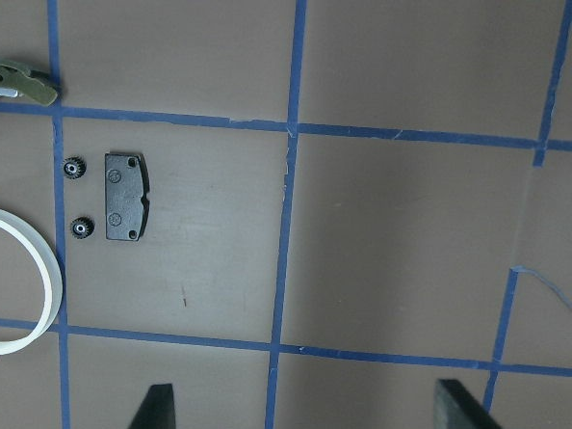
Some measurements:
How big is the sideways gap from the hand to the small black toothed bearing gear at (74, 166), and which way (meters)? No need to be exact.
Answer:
0.21 meters left
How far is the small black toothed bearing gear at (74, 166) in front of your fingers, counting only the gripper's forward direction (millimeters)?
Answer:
~305 millimeters
